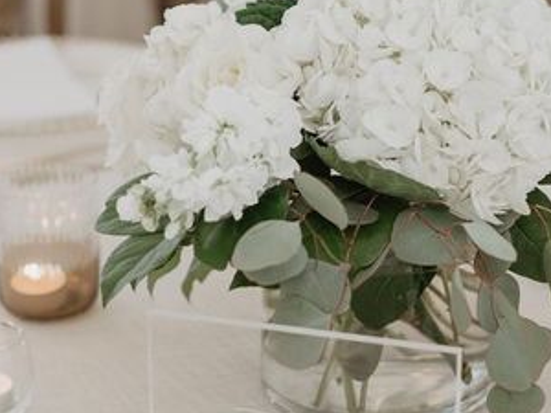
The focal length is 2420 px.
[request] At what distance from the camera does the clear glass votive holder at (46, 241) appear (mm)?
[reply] 1795
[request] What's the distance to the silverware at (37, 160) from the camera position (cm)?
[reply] 209.7
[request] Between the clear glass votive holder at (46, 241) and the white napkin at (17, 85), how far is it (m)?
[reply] 0.497
